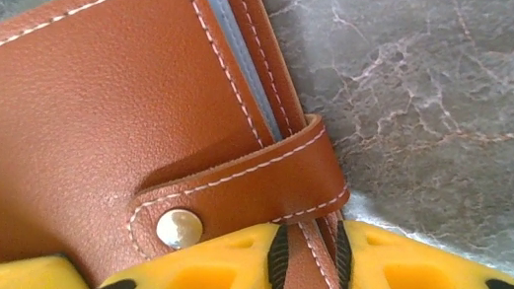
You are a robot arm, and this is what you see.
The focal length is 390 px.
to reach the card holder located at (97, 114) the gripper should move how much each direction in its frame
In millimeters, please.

To get to the card holder located at (97, 114): 44 mm to the left, 33 mm up and 1 mm forward.

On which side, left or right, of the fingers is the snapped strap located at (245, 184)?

From what I can see, left.

